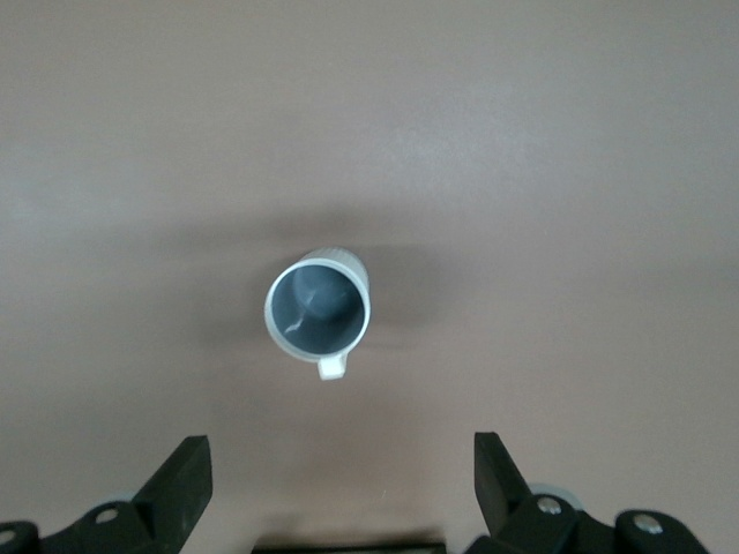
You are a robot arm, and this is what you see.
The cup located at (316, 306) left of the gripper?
Yes.
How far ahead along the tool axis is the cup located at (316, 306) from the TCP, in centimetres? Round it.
About 28 centimetres.
